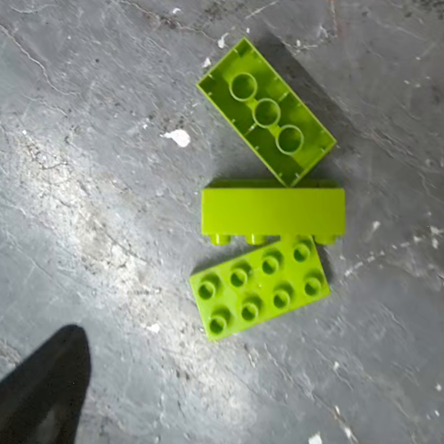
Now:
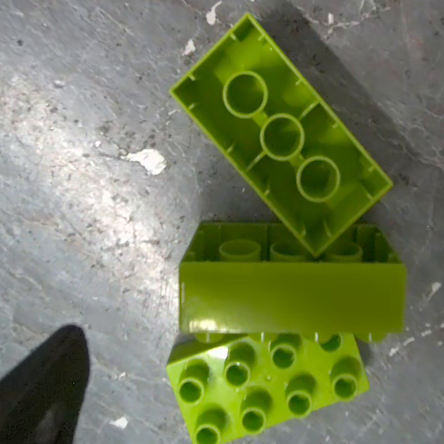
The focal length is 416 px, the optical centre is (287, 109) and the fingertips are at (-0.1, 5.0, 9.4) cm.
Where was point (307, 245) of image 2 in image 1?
[283, 182]
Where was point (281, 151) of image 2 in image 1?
[266, 122]
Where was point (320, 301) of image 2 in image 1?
[290, 212]
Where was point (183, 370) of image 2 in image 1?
[201, 278]
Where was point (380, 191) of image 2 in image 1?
[329, 146]
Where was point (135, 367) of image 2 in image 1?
[166, 285]
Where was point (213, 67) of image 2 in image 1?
[222, 70]
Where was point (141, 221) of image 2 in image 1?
[172, 179]
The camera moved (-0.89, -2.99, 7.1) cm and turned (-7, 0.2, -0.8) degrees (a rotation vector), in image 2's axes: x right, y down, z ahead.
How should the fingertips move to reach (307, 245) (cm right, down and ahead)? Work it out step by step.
In image 1: (283, 182)
Lens distortion: small
Corrected for the turn = (283, 182) rotated by (7, -0.2, 0.8) degrees = (281, 130)
Parallax in y = 130 - 245 = -115 px
Pixels from centre = 130 - 109 = 21 px
Depth = (focal length * move down - pixels from centre * move ahead) / parallax = (416 * (-2.99) - 21 * 7.1) / (-115) = (-1243.84 - 149.1) / (-115) = -1392.94 / (-115) = 12.1 cm
Right of the camera: about 0.6 cm
Down from the camera: about 3.7 cm
From the fingertips = (right, down, depth) - fingertips = (0.6, 3.7, 12.1) - (-0.1, 5.0, 9.4) = (0.7, -1.3, 2.7) cm
Would closing now pinch that exact spot? no
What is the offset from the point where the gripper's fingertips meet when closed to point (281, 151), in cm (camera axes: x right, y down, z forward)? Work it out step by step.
In image 1: (266, 122)
Lens distortion: small
Corrected for the turn = (266, 122) rotated by (7, -0.2, 0.8) degrees = (265, 71)
Parallax in y = 71 - 151 = -80 px
Pixels from centre = 71 - 109 = -38 px
Depth = (focal length * move down - pixels from centre * move ahead) / parallax = (416 * (-2.99) - (-38) * 7.1) / (-80) = (-1243.84 - (-269.8)) / (-80) = -974.04 / (-80) = 12.2 cm
Right of the camera = (x - centre x) * depth / focal length = (281 - 287) * 12.2 / 416 = -0.2 cm
Down from the camera = (y - centre y) * depth / focal length = (151 - 109) * 12.2 / 416 = 1.2 cm
From the fingertips = (right, down, depth) - fingertips = (-0.2, 1.2, 12.2) - (-0.1, 5.0, 9.4) = (-0.1, -3.8, 2.8) cm
Would closing now pinch that exact spot? no
